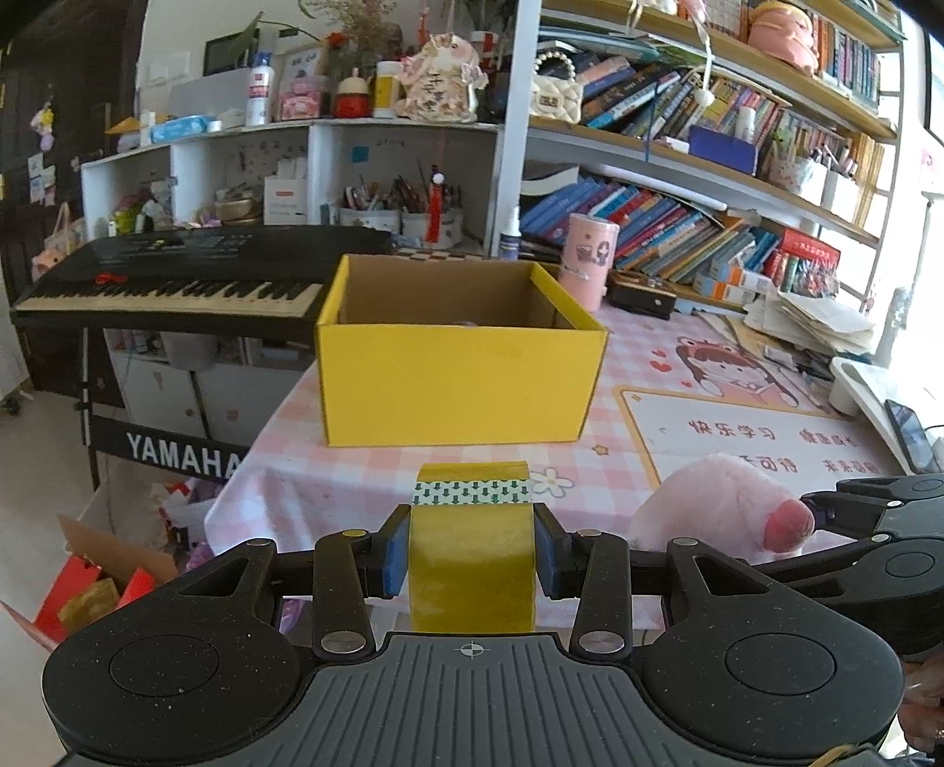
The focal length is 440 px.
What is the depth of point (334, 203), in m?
0.909
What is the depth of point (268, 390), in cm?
108.3
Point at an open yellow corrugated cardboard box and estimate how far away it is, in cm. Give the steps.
Location: (461, 378)
Edges: (317, 351), (605, 351)
Apparent size = 605 - 317 = 288 px
True size ≈ 23.8 cm
Depth = focal length × true size / apparent size = 440 × 23.8 / 288 = 36.4 cm
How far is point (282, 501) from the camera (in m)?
0.362
